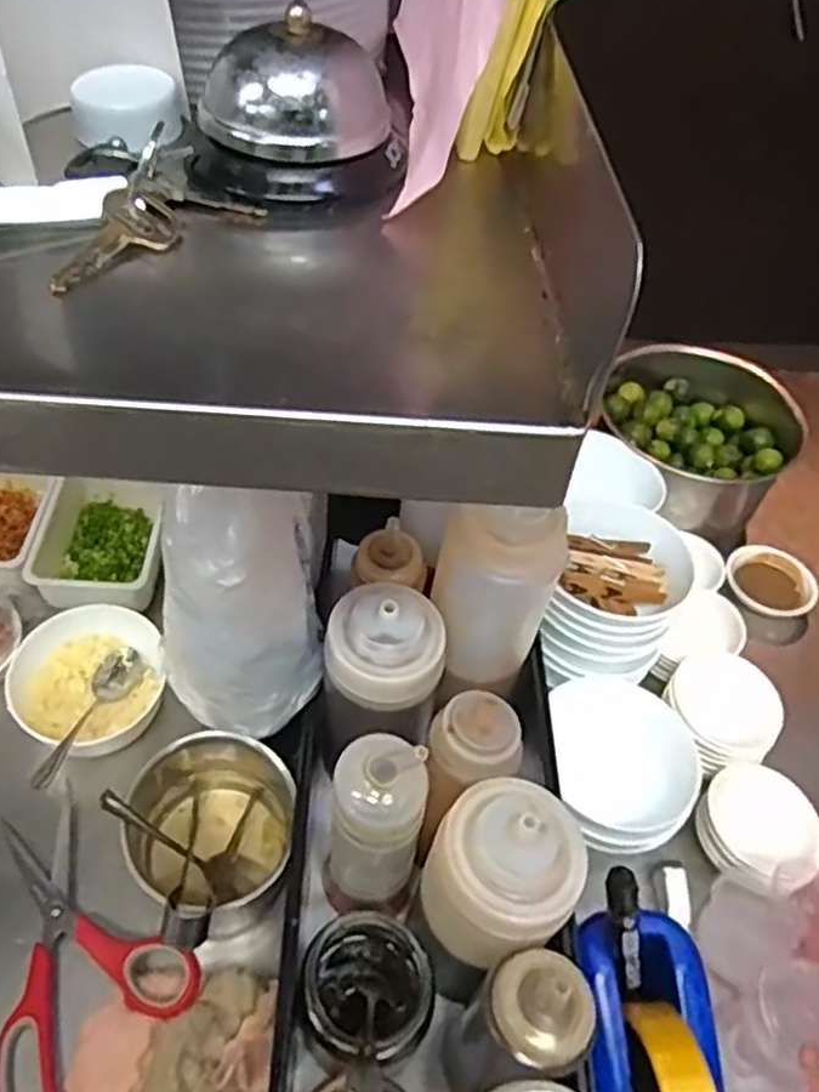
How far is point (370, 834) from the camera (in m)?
0.427
